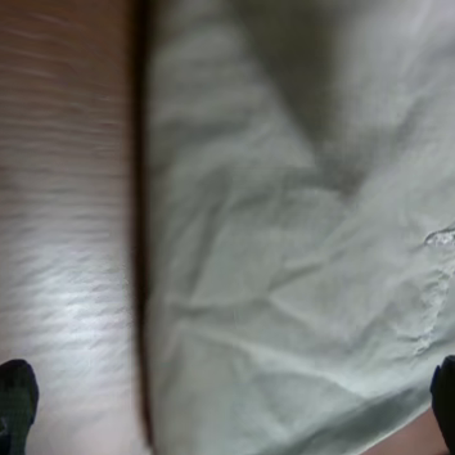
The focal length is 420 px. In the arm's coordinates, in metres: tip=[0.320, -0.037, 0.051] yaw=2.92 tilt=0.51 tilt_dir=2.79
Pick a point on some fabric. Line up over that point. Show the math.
Fabric: at (384, 133)
Going straight down, the gripper lands at: (141, 248)
Error right in the picture: about 0.101 m
Error up in the picture: about 0.030 m
Picture right, in the arm's axes = (cos(yaw), sin(yaw)) = (cos(2.92), sin(2.92)) = (-0.976, 0.220)
Picture up, in the arm's axes = (-sin(yaw), cos(yaw)) = (-0.220, -0.976)
Move = error right * picture right + error up * picture up = 0.101 * (-0.976, 0.220) + 0.030 * (-0.220, -0.976) = (-0.105, -0.007) m
New position = tip + move = (0.320, -0.037) + (-0.105, -0.007) = (0.215, -0.044) m
Length of the move = sqrt((-0.105)^2 + (-0.007)^2) = 0.105 m
Already lined up (within 0.02 m)? 0.105 >= 0.02, so no
